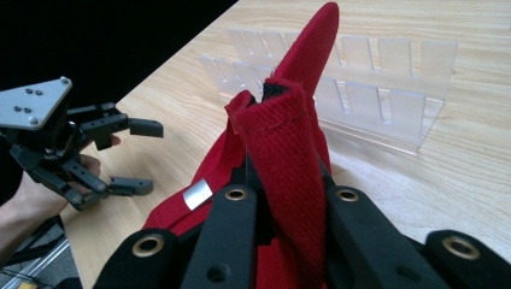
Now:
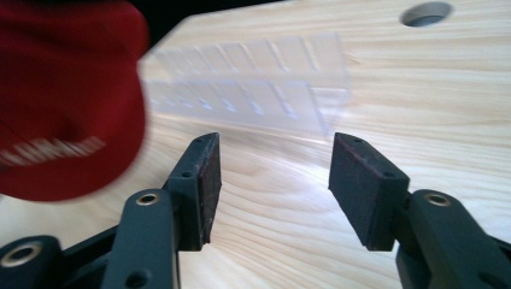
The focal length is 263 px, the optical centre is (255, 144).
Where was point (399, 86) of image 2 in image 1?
[508, 106]
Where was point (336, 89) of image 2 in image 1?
[430, 99]
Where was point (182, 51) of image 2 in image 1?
[261, 32]
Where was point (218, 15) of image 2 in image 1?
out of view
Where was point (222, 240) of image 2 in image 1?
hidden
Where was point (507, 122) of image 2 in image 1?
out of view
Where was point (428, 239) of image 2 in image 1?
on the gripper
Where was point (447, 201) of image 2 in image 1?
on the gripper
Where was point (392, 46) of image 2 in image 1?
[500, 59]
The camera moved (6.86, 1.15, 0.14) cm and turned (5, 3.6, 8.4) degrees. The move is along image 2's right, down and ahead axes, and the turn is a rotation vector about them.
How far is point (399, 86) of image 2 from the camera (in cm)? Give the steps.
Same point in image 1: (508, 106)
Lens distortion: small
Corrected for the turn = (508, 106) rotated by (-5, -3.6, -8.4) degrees = (469, 98)
Parallax in x = 469 - 399 = 70 px
Pixels from centre = 469 - 255 = 214 px
Depth = (focal length * move right - pixels from centre * move ahead) / parallax = (263 * 6.86 - 214 * 0.14) / 70 = (1804.18 - 29.96) / 70 = 1774.22 / 70 = 25.3 cm
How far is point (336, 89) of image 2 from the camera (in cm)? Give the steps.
Same point in image 1: (430, 99)
Lens distortion: small
Corrected for the turn = (430, 99) rotated by (-5, -3.6, -8.4) degrees = (399, 101)
Parallax in x = 399 - 336 = 63 px
Pixels from centre = 399 - 255 = 144 px
Depth = (focal length * move right - pixels from centre * move ahead) / parallax = (263 * 6.86 - 144 * 0.14) / 63 = (1804.18 - 20.16) / 63 = 1784.02 / 63 = 28.3 cm
